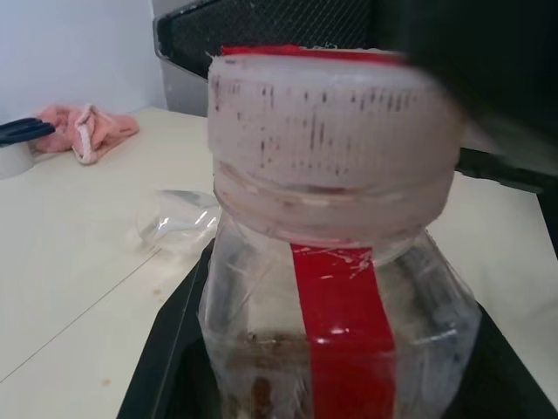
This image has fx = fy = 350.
Give me the depth of the point at (14, 176). Give it in metres. The estimated depth of the point at (14, 176) from the camera is 0.479 meters.
i need the depth for the point at (32, 128)
Give it in metres. From the viewpoint of this photo, the point at (32, 128) is 0.497 meters away.
In the actual world, the point at (91, 123) is how far from the point at (72, 336), in metres? The direct distance between the point at (91, 123) and the point at (72, 336) works out to 0.396 meters.
